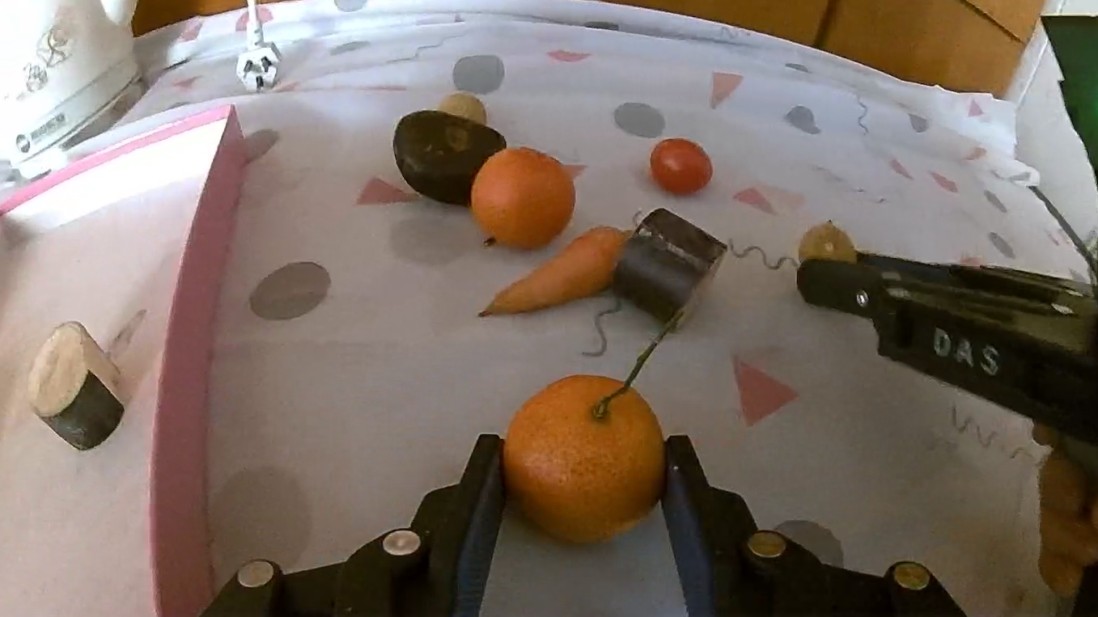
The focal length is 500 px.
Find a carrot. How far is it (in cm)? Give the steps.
Position in the image: (561, 272)
Edge pixels: (547, 259), (577, 300)
Apparent size = √((577 - 547)² + (300 - 259)²) = 51 px
Physical size ≈ 1.8 cm
Depth = focal length × physical size / apparent size = 500 × 1.8 / 51 = 17.6 cm
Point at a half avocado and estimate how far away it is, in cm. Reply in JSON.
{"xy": [444, 154], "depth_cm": 18.7}
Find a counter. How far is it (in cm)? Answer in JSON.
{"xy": [828, 482], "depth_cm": 14.1}
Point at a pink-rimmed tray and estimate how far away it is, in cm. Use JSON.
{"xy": [197, 272], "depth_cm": 12.6}
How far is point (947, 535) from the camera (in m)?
0.129
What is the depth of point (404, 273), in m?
0.168
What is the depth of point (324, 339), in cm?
14.4
